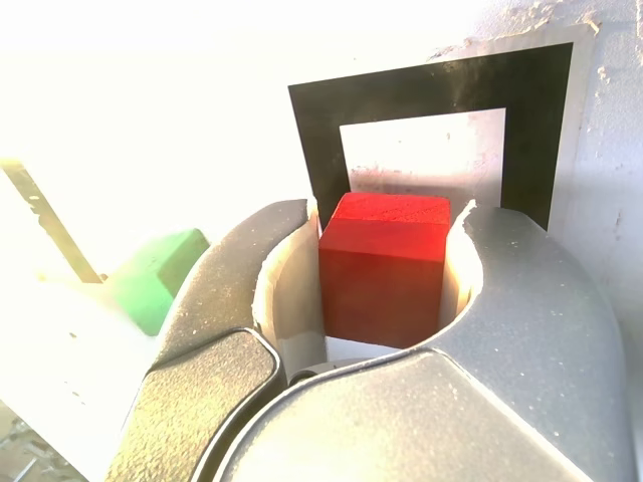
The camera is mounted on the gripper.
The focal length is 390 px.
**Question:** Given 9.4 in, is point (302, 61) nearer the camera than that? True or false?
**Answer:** True

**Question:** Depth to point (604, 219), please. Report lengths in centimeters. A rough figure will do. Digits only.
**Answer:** 15

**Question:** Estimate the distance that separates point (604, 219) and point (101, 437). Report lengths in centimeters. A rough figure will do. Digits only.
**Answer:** 54

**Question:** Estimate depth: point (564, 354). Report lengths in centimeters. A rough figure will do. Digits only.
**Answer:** 6

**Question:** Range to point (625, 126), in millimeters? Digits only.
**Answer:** 131

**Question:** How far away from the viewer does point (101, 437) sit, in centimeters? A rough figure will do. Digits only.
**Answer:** 46

